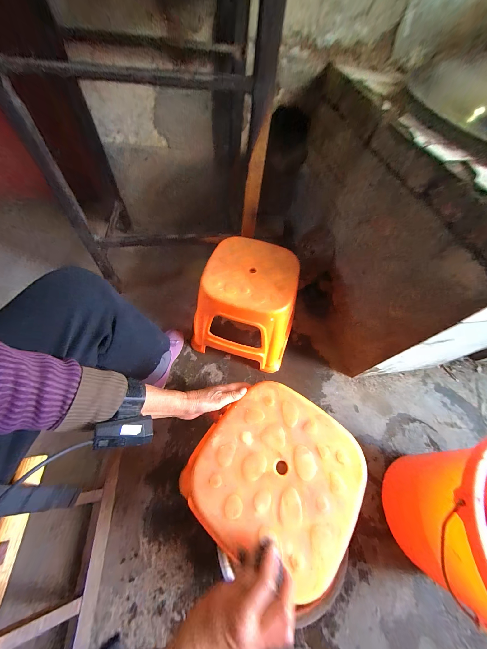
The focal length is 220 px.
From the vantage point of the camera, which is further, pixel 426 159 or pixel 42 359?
pixel 426 159

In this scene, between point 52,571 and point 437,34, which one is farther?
point 437,34

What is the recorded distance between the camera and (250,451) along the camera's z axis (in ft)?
1.24

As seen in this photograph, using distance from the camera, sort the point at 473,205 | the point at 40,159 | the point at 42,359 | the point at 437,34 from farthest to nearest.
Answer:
the point at 437,34 > the point at 40,159 > the point at 473,205 > the point at 42,359

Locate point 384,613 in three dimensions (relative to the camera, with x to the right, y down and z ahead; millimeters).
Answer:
(314, 642, 502)

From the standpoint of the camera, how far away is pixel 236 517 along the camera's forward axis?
327 mm

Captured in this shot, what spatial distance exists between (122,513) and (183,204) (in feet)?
3.70

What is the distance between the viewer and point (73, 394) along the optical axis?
0.28m

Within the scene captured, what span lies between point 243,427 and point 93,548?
44.7cm

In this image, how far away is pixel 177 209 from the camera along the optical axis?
103.8 centimetres

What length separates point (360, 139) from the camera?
1.873 ft

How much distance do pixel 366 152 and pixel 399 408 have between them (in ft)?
2.55

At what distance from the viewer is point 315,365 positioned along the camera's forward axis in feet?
2.51

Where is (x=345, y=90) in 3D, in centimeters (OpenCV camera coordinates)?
(27.8, -63.3, 57.9)

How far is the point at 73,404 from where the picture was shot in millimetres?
275

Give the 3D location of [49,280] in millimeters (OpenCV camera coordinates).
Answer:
(-256, -59, 296)

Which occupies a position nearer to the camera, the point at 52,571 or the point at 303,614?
the point at 303,614

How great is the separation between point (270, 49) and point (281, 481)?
0.93m

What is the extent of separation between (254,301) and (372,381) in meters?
0.53

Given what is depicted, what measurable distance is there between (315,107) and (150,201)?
0.73 m

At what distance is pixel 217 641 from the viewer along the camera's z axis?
22.8 centimetres

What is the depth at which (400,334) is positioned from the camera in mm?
542

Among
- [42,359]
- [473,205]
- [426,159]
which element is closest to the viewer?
[42,359]
